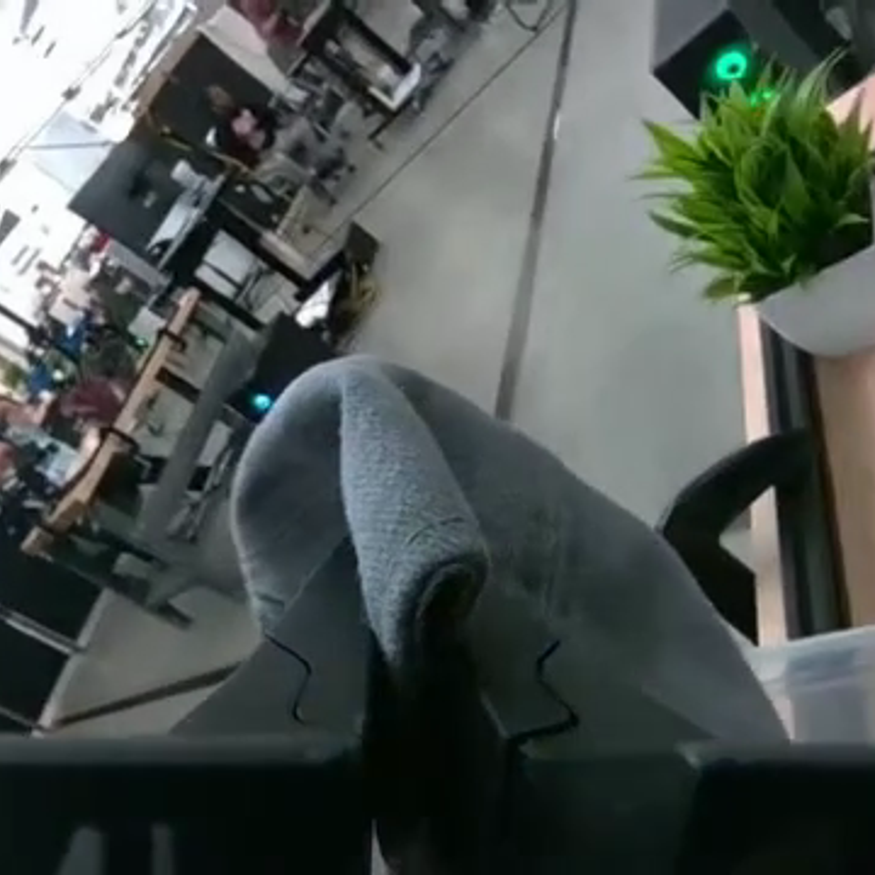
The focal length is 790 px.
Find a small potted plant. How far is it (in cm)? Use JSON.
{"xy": [778, 210], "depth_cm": 38.0}
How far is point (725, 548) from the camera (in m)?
0.436
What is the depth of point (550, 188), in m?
3.152
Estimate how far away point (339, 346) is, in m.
4.227
